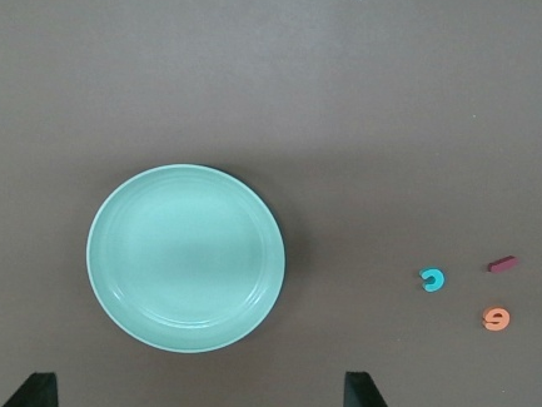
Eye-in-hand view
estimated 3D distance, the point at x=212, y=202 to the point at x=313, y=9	8.2 inches
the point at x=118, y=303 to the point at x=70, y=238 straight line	3.3 inches
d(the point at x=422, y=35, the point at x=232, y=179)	8.8 inches
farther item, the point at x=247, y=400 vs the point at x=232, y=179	the point at x=247, y=400
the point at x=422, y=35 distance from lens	18.3 inches
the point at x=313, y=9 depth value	17.9 inches
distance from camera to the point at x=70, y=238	19.4 inches
